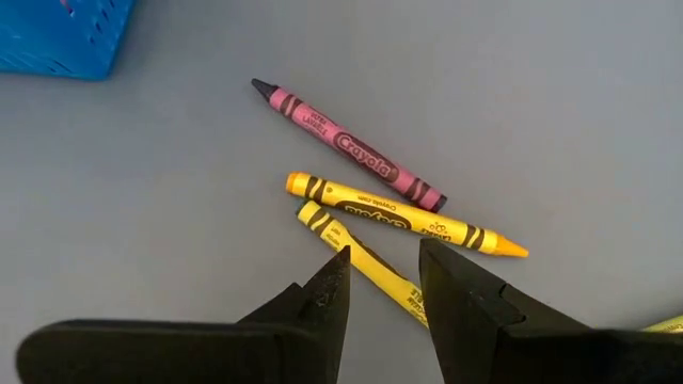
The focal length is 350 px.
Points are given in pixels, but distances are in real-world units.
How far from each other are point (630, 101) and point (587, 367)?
164 millimetres

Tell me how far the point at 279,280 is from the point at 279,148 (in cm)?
5.2

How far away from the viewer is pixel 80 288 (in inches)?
4.72

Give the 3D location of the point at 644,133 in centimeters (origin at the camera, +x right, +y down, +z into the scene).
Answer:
(13.0, -2.7, 14.8)

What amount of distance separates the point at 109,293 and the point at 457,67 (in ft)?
0.544

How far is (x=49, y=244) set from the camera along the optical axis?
0.407 ft

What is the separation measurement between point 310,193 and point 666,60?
17.9cm

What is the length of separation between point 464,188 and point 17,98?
187 mm

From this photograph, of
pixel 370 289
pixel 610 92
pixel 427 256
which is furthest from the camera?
pixel 610 92

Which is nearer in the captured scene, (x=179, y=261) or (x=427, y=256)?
(x=427, y=256)

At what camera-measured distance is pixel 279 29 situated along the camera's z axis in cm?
15.8

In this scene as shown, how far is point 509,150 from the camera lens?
0.143m

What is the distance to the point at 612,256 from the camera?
0.131m

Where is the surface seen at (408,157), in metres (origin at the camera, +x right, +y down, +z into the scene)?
(0.026, -0.016, 0.141)

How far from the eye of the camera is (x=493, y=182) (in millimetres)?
139

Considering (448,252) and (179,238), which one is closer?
(448,252)

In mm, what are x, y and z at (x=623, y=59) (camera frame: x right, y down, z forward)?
(131, -64, 160)

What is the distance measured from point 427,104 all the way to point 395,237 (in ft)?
0.199

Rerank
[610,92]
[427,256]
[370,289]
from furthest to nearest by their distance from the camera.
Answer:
1. [610,92]
2. [370,289]
3. [427,256]

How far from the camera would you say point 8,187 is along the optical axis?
130 millimetres

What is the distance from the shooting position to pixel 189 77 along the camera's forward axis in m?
0.148

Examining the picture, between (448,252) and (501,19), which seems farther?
(501,19)

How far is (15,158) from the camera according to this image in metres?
0.133
